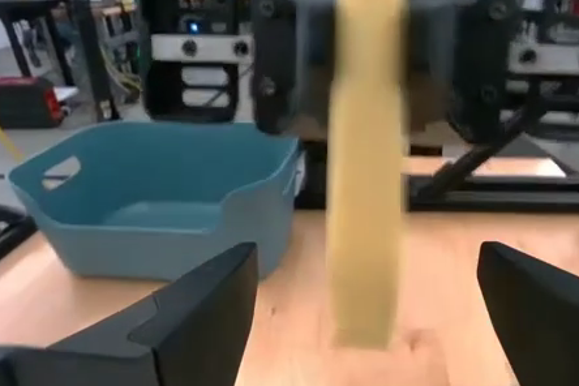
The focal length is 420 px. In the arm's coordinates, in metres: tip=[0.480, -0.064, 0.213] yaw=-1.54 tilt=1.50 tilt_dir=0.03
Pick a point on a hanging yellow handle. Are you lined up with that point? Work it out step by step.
Hanging yellow handle: at (364, 217)
Going straight down, the gripper lands at: (369, 268)
Error right in the image ≈ -0.002 m
Error up in the image ≈ -0.003 m
Image right, in the arm's axes = (cos(yaw), sin(yaw)) = (cos(-1.54), sin(-1.54)) = (0.031, -1.000)
Image up, in the arm's axes = (-sin(yaw), cos(yaw)) = (1.000, 0.031)
Move = error right · image right + error up · image up = -0.002 · (0.031, -1.000) + (-0.003) · (1.000, 0.031) = (-0.003, 0.002) m
Goal = tip + move = (0.480, -0.064) + (-0.003, 0.002) = (0.477, -0.062) m
Length of the move = √((-0.003)² + 0.002²) = 0.004 m
Lined up (within 0.02 m)? 0.004 < 0.02, so yes
